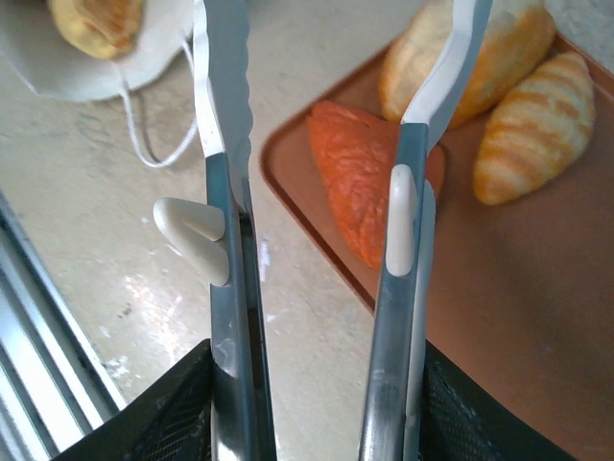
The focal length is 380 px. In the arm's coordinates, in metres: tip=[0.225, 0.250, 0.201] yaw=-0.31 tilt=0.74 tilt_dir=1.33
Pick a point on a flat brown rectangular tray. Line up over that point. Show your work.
Flat brown rectangular tray: pixel (538, 316)
Spot straight below the gripper: (332, 336)
Gap right in the picture ≈ 0.149 m
Gap up in the picture ≈ 0.013 m
Picture right, in the arm's axes = (cos(yaw), sin(yaw)) = (cos(-0.31), sin(-0.31)) = (0.952, -0.305)
Picture up, in the arm's axes = (-sin(yaw), cos(yaw)) = (0.305, 0.952)
Move = gap right · picture right + gap up · picture up = 0.149 · (0.952, -0.305) + 0.013 · (0.305, 0.952) = (0.146, -0.033) m
Goal = tip + move = (0.225, 0.250) + (0.146, -0.033) = (0.371, 0.217) m
Length of the move = √(0.146² + (-0.033)²) = 0.150 m
Lined up to begin with (within 0.02 m)? 0.150 ≥ 0.02, so no
